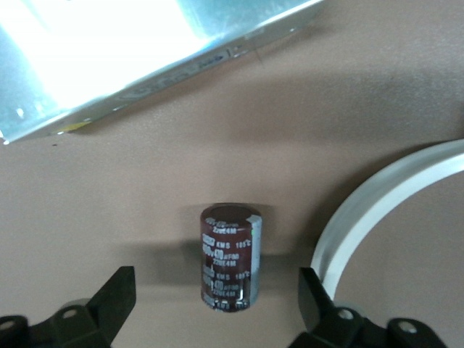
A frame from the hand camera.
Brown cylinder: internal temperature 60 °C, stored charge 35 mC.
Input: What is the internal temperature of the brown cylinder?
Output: The internal temperature of the brown cylinder is 60 °C.
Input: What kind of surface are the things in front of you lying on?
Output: A plain beige surface
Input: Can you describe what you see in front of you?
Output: A small dark brown cylinder with pale printed text, which looks like a capacitor, lies on a plain beige surface between two black gripper fingers. A shiny silver metal object fills the upper left corner, and part of a white ring shows at the right edge.
Input: How much left-right adjustment before the fingers are lined up with the dark brown capacitor seen at (230, 257), in centimeters? Use signs: + is right.
Output: 0.8
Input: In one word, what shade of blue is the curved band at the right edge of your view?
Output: White
